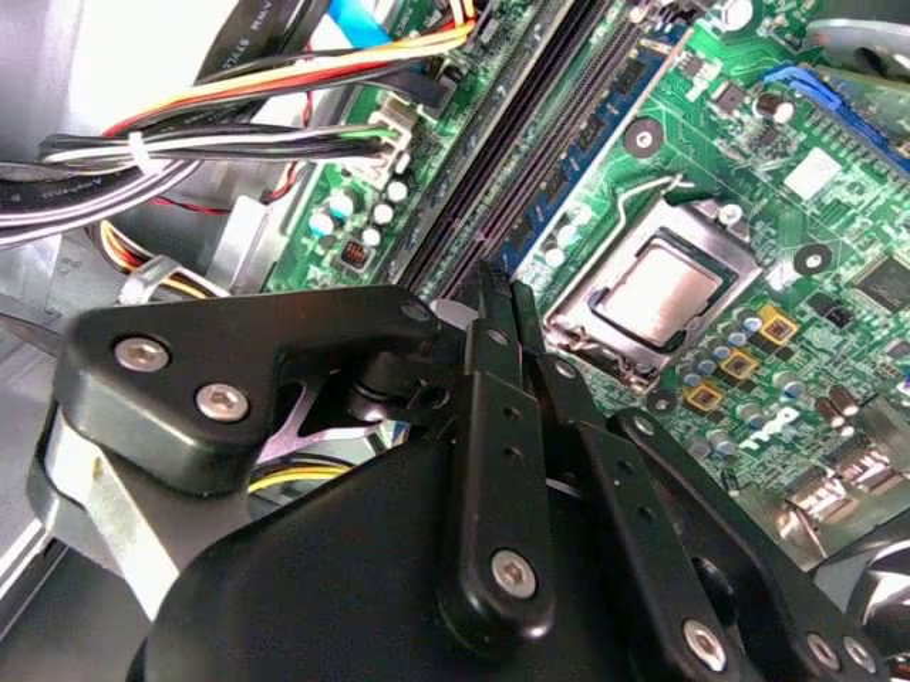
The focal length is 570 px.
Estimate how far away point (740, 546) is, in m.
0.097
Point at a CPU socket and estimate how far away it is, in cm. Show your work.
Position in the image: (674, 270)
Edges: (587, 359), (718, 225)
Apparent size = √((718 − 587)² + (359 − 225)²) = 187 px
True size ≈ 6.4 cm
Depth = focal length × true size ÷ apparent size = 570 × 6.4 ÷ 187 = 19.5 cm
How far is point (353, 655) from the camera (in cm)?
5.6
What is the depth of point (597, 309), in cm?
19.8
